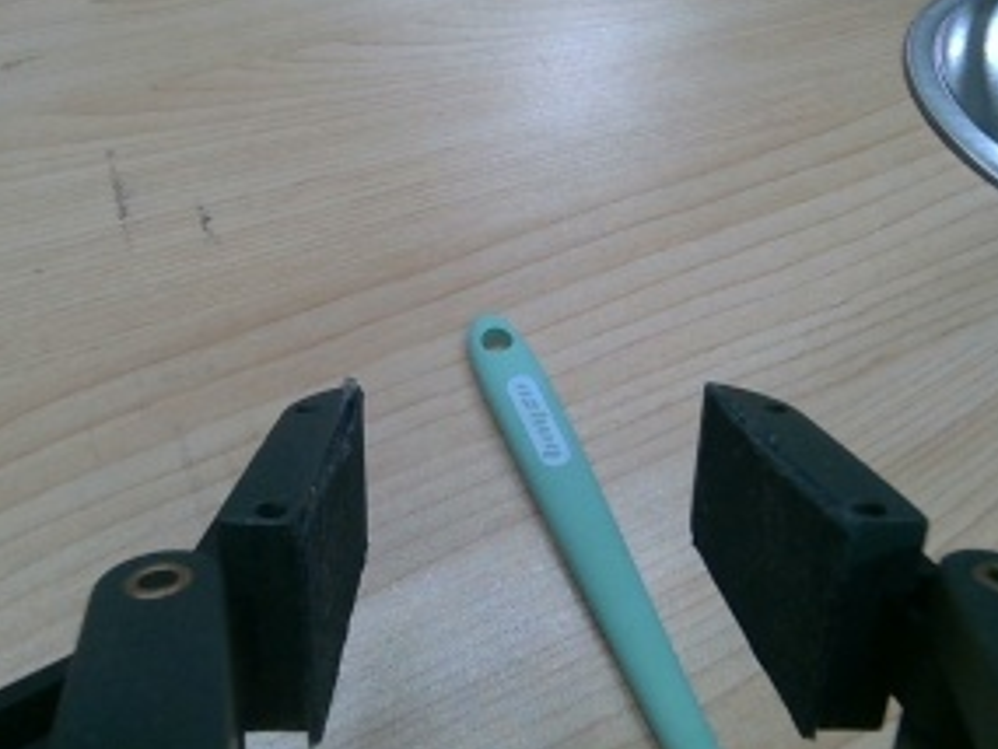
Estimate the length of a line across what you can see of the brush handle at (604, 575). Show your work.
True span ≈ 1.3 cm
Endpoints: (574, 590), (631, 563)
Span in pixels = sqrt((631 - 574)^2 + (590 - 563)^2) = 63 px
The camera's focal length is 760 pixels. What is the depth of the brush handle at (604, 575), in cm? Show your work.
Depth = focal length * true span / span in pixels = 760 * 1.3 / 63 = 15.7 cm
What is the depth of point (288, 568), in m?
0.072
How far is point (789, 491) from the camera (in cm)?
8.0
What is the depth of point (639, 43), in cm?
25.4
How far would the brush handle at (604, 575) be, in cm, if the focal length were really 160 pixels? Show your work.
Depth = focal length * true span / span in pixels = 160 * 1.3 / 63 = 3.3 cm
